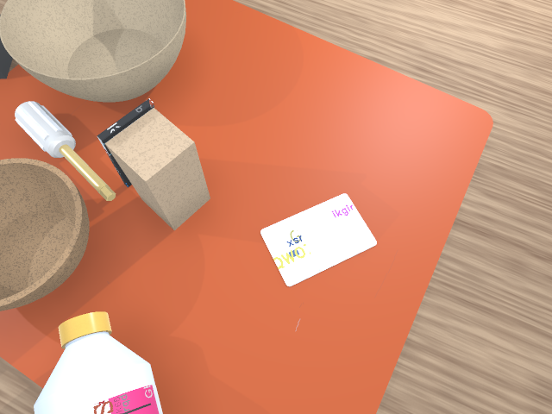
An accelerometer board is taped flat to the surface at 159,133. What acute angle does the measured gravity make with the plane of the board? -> Around 90°.
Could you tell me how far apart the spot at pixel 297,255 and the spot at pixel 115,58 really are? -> Around 28 cm.
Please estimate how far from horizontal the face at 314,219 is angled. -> Around 0°.
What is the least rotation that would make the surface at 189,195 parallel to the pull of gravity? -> Around 0°.
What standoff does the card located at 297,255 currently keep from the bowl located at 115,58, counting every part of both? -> Around 16 cm.
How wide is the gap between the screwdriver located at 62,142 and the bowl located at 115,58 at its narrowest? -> Around 2 cm.
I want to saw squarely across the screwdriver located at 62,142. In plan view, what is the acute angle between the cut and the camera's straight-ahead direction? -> Around 43°.
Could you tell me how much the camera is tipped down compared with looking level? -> Around 65°.
